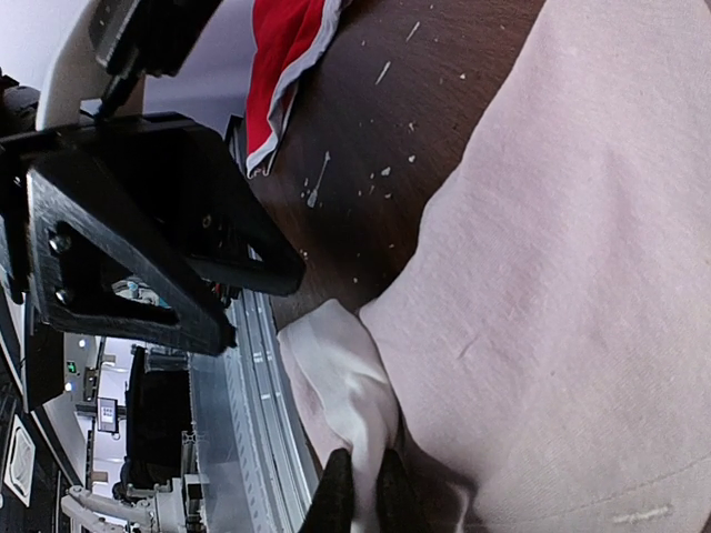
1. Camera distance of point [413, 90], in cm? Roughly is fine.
12 centimeters.
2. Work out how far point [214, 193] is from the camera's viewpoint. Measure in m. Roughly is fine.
0.14 meters.
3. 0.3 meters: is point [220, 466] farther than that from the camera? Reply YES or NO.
YES.
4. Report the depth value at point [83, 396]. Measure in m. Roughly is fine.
2.85 meters.
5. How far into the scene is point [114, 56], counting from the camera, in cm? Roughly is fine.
9 centimeters.
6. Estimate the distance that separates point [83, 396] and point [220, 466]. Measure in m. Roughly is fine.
3.72 meters.
